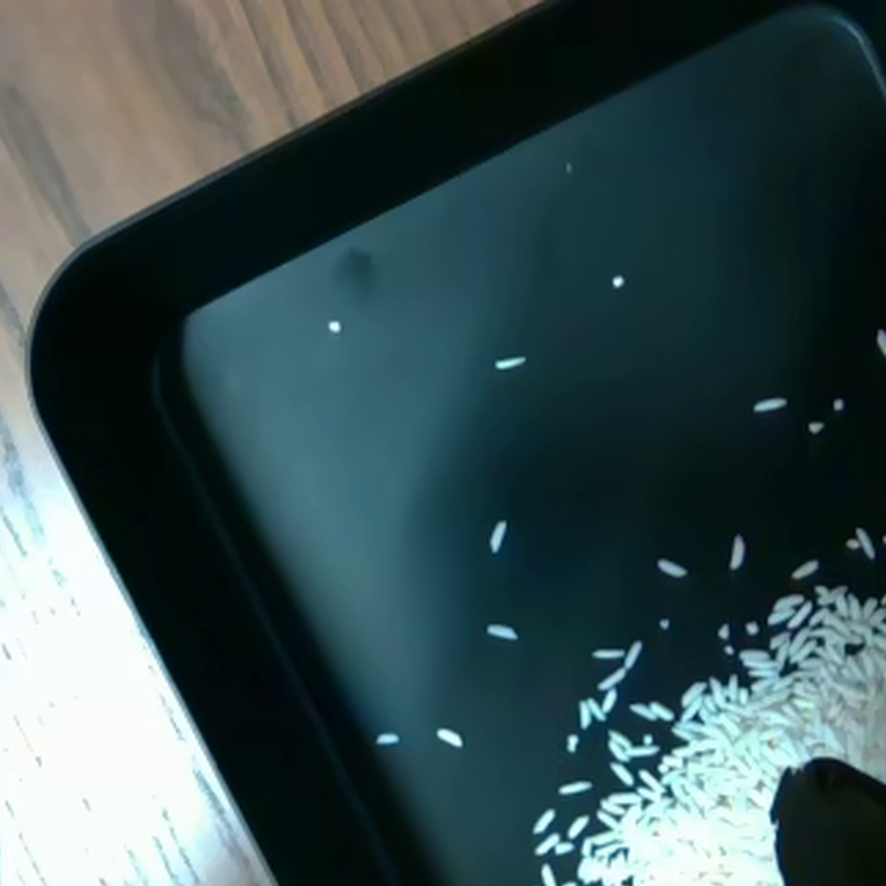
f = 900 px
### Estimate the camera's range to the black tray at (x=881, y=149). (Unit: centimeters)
Maybe 18.0 centimeters.

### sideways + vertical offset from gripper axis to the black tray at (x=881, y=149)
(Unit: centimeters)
You'd go 10.3 centimeters to the right and 5.6 centimeters up.

